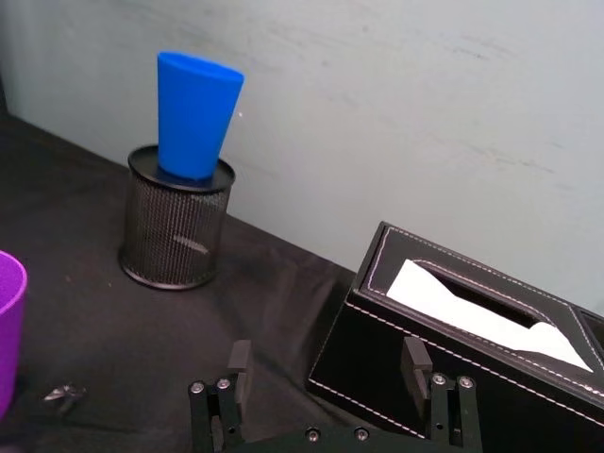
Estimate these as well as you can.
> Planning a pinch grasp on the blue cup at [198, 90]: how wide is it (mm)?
50
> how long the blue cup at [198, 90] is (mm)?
93
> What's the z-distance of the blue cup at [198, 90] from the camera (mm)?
249
